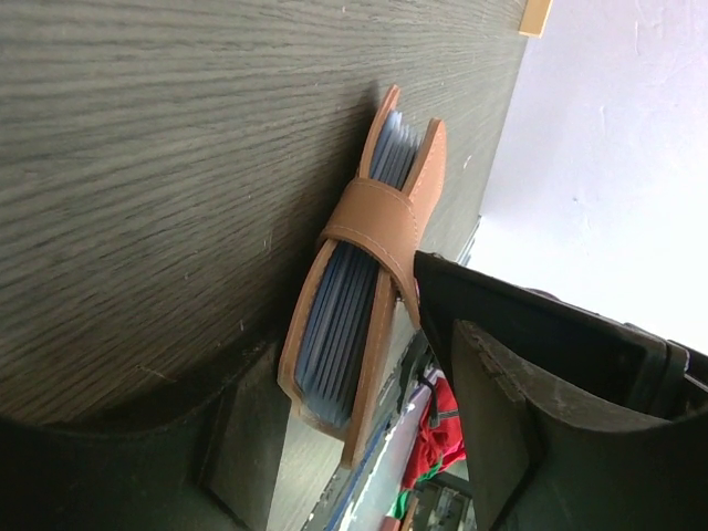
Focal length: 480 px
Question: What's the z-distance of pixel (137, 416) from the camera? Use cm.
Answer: Estimated at 7.2 centimetres.

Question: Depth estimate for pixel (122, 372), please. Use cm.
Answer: About 8.9 centimetres.

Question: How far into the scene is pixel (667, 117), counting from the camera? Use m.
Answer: It's about 0.601 metres away.

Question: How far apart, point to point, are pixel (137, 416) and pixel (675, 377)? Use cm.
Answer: I'd say 12.9 centimetres.

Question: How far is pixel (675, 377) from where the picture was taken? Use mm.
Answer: Looks like 122 millimetres.

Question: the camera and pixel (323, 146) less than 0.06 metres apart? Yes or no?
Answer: no

